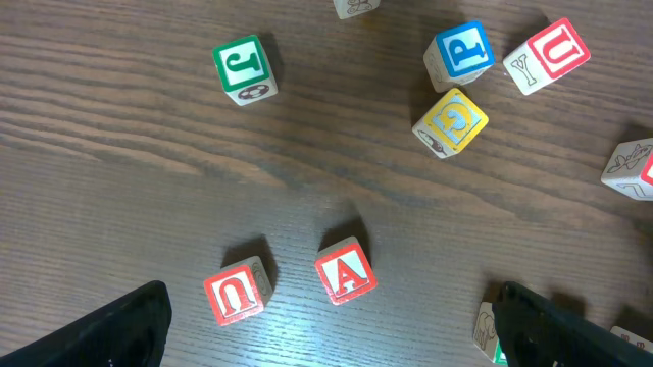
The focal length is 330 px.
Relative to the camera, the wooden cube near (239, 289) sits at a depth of 8 inches.
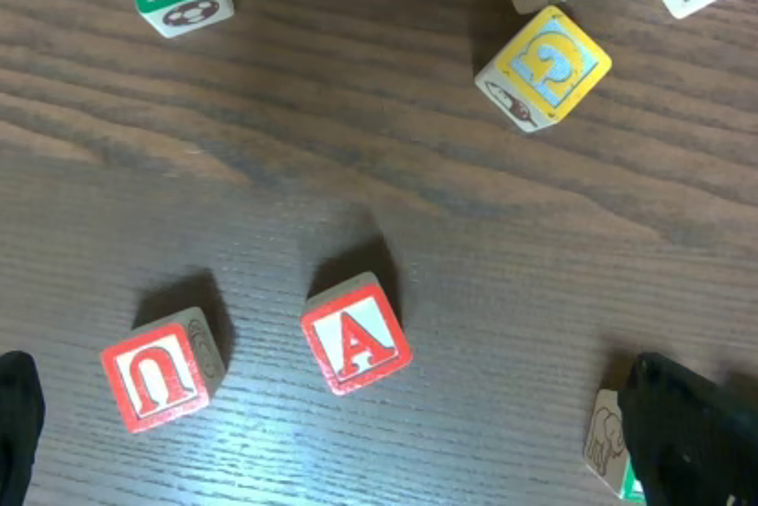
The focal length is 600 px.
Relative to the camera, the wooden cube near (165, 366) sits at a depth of 8 inches.
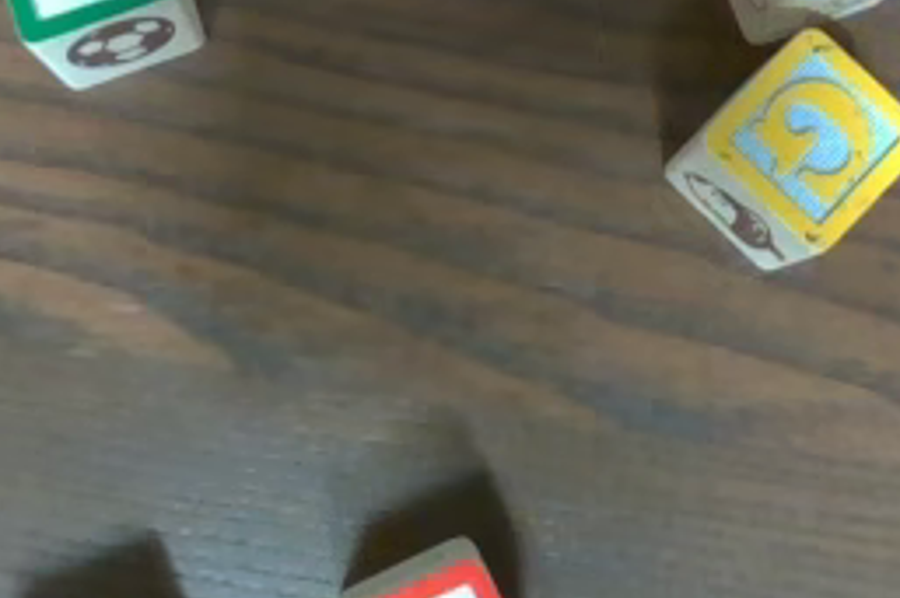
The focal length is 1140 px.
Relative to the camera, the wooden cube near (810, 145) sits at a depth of 8 inches.
